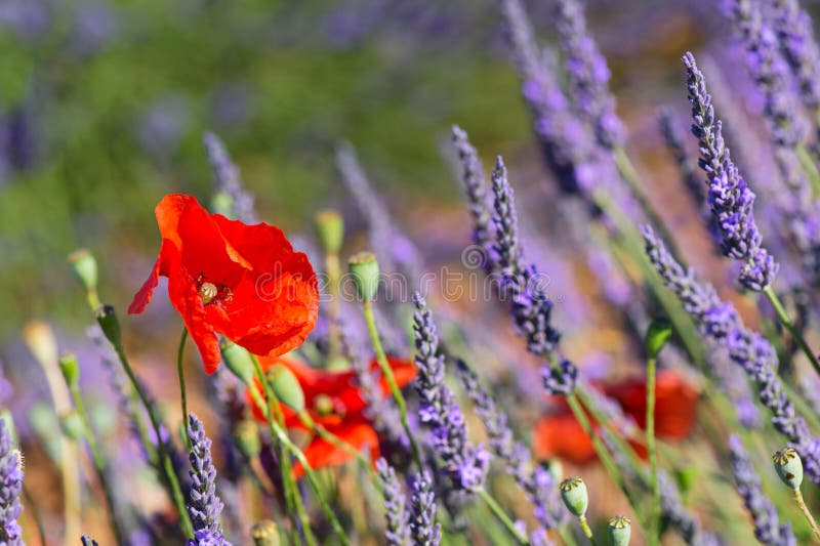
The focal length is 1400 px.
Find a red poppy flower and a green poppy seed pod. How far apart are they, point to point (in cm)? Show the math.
Red poppy flower: pixel (231, 282), depth ~ 43.0 cm
Green poppy seed pod: pixel (364, 275), depth ~ 43.0 cm
Offset across the image ~ 4.1 cm
Depth offset = 43.0 - 43.0 = 0.0 cm
Total distance = sqrt(offset across the image**2 + depth offset**2) = sqrt(4.1**2 + 0.0**2) = 4.1 cm
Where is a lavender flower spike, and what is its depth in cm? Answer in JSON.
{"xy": [728, 189], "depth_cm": 38.7}
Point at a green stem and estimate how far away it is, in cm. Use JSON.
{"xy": [159, 445], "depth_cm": 41.6}
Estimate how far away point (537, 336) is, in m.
0.444
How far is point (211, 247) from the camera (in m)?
0.417
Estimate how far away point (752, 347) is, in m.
0.424
